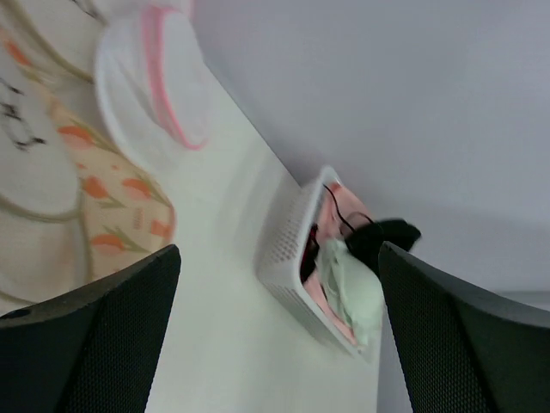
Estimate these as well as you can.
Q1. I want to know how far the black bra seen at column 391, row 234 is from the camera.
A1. Approx. 618 mm.

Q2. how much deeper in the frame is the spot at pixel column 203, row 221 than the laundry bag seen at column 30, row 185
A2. Approx. 213 mm.

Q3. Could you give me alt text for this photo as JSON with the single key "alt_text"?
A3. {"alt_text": "A white basket of pink, black and pale green fabric items on a white surface, with blurry pouches to the left and dark gripper fingers in the foreground."}

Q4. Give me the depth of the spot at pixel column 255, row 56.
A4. Approx. 525 mm.

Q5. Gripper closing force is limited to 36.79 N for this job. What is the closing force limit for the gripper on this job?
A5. 36.79 N

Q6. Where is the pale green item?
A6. It is in the white basket, next to a black item.

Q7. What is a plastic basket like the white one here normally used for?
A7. Holding and storing small items

